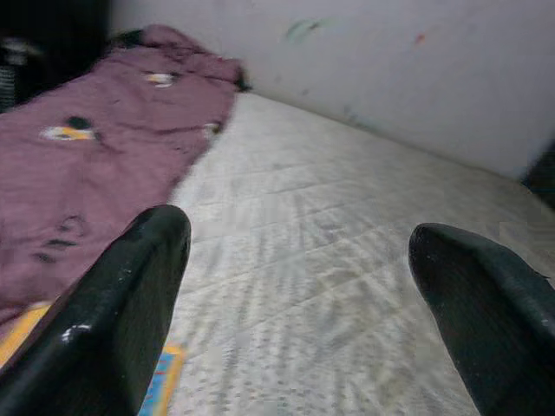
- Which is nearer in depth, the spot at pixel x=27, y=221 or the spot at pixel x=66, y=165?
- The spot at pixel x=27, y=221.
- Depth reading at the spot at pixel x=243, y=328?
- 517 millimeters.
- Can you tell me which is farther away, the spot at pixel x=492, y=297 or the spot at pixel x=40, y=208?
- The spot at pixel x=40, y=208.
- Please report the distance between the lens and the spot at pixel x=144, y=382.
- 75 millimeters.
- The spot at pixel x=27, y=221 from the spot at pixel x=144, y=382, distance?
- 563 millimeters.
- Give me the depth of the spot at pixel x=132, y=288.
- 64 millimeters.
